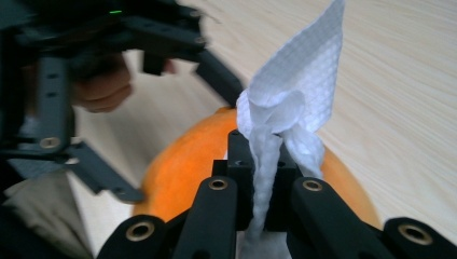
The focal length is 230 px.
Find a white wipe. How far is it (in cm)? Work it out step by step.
Pixel: (286, 99)
Opposite edges: (238, 120), (313, 132)
Size in the image = √((313 − 238)² + (132 − 120)²) = 76 px
Real size ≈ 3.3 cm
Depth = focal length × real size / size in the image = 230 × 3.3 / 76 = 10.0 cm
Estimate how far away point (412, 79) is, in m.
0.271
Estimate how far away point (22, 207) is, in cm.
29.4
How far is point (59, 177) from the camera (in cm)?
31.6
